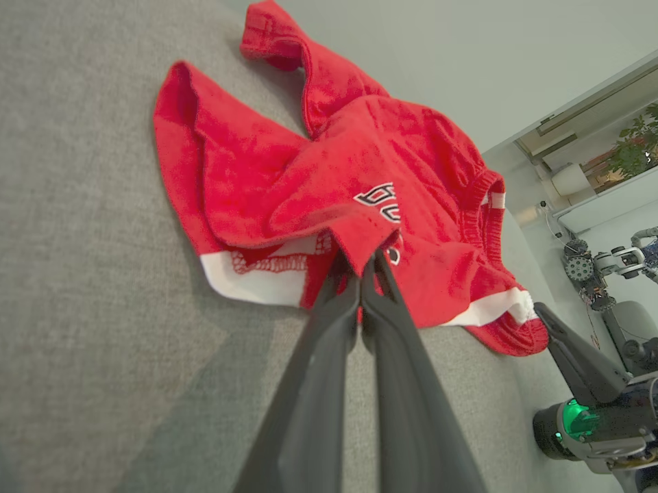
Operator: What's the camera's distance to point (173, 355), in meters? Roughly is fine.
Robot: It's about 0.10 meters away.
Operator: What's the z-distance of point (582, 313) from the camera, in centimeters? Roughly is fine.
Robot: It's 226 centimeters away.
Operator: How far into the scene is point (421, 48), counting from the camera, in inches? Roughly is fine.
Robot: It's about 22 inches away.
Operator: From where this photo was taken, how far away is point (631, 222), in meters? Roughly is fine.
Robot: 2.68 meters.
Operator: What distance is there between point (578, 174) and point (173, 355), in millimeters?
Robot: Looks like 4253 millimeters.
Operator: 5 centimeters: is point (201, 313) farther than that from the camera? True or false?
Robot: True.
